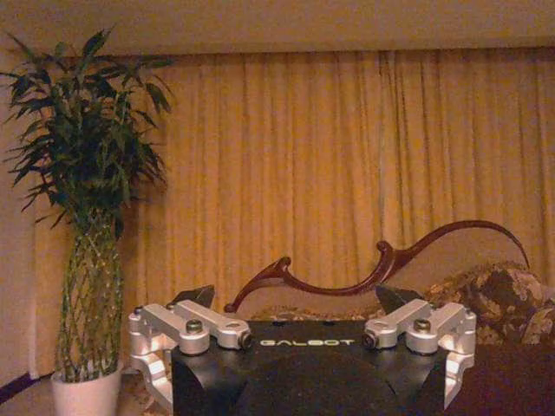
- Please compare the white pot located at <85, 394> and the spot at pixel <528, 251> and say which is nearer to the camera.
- The white pot located at <85, 394>.
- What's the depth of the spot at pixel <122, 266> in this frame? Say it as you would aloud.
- Two hundred thirty-eight centimetres.
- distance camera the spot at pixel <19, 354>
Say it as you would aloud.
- Two hundred twenty-nine centimetres.
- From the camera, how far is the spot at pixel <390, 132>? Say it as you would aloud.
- Two hundred forty-six centimetres.
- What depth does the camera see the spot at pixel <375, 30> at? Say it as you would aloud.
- Two hundred fifteen centimetres.
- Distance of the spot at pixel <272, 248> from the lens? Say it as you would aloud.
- Two hundred forty-three centimetres.
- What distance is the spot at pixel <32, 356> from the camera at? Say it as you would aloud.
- Two hundred thirty-six centimetres.
